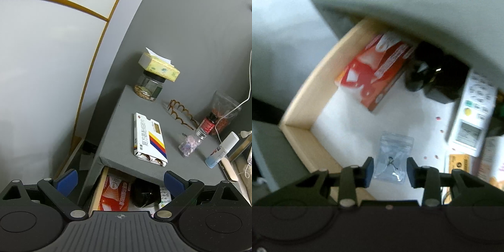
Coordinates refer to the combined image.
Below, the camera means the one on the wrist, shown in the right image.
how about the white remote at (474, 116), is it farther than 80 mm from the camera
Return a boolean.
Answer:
True
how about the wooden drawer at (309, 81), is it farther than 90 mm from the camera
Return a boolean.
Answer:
True
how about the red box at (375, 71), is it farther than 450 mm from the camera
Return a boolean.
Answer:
False
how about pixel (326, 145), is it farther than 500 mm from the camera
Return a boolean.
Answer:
False
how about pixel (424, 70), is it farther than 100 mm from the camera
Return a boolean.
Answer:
True
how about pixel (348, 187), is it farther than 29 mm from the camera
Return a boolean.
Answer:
True
